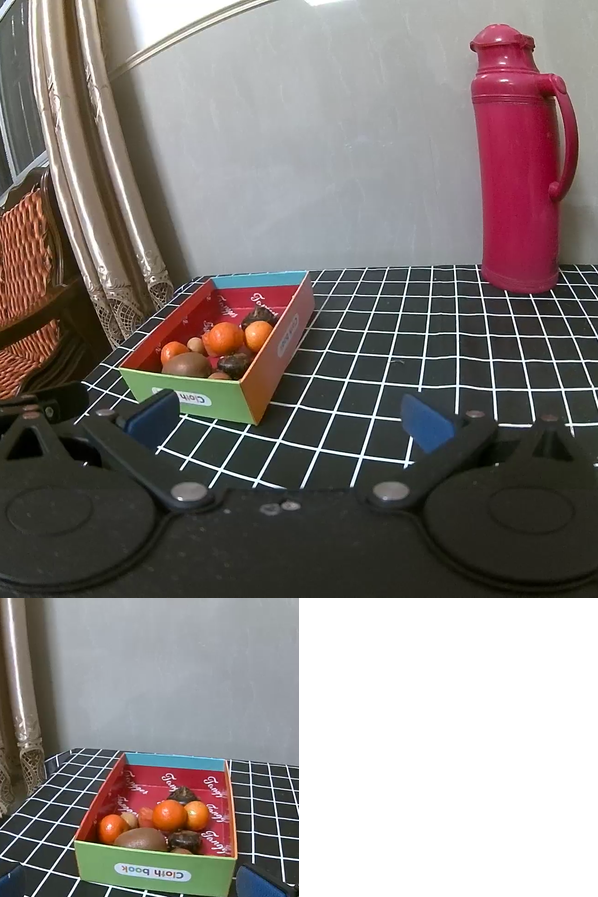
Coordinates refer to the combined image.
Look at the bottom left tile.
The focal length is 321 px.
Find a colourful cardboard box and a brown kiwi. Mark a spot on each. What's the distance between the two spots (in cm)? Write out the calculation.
Colourful cardboard box: pixel (154, 871), depth ≈ 32.1 cm
Brown kiwi: pixel (141, 838), depth ≈ 35.4 cm
Difference in the image plane ≈ 3.2 cm
Depth difference = 35.4 − 32.1 = 3.3 cm
Total distance = √(difference in the image plane² + depth difference²) = √(3.2² + 3.3²) = 4.6 cm
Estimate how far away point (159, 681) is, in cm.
64.7
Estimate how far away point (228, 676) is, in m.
0.601
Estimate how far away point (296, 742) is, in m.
0.614
